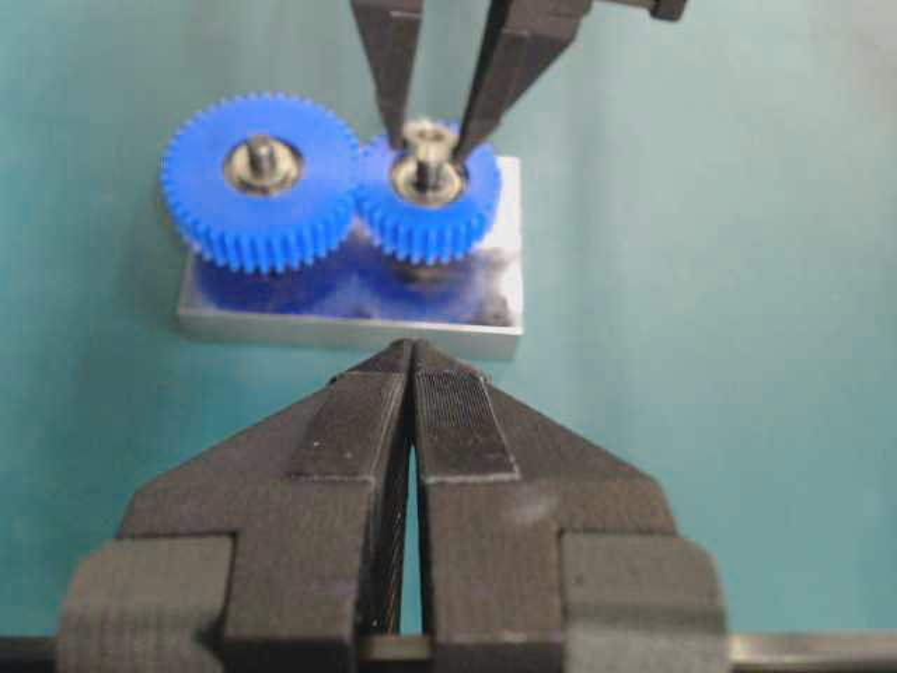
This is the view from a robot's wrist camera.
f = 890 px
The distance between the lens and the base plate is 39.0 cm.
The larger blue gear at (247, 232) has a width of 7.8 cm.
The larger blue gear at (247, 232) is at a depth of 34.9 cm.
